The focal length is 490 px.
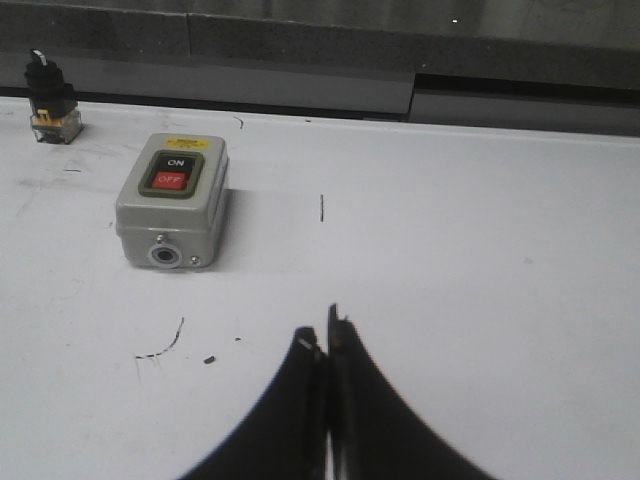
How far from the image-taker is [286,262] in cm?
34.2

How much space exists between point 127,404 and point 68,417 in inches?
1.06

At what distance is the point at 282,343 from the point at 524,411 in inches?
5.33

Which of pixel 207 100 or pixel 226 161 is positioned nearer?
pixel 226 161

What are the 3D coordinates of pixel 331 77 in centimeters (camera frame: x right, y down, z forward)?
(1.5, -15.5, 50.6)

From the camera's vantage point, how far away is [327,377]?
89mm

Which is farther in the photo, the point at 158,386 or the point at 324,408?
the point at 158,386

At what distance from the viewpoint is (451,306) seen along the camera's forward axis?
0.319 meters

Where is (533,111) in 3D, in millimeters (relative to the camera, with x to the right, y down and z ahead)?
(232, -125, 532)

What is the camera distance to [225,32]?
1.516 feet

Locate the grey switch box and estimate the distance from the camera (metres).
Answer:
(172, 200), 0.300 metres

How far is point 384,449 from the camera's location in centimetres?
6.6

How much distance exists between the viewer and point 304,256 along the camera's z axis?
13.69 inches

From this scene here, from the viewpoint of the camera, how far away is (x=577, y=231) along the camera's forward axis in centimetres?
39.5

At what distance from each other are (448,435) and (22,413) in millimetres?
209

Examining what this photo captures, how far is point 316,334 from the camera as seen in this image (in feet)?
0.339

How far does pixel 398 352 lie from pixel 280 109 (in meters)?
0.325

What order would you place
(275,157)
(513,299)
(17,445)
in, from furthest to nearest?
(275,157)
(513,299)
(17,445)
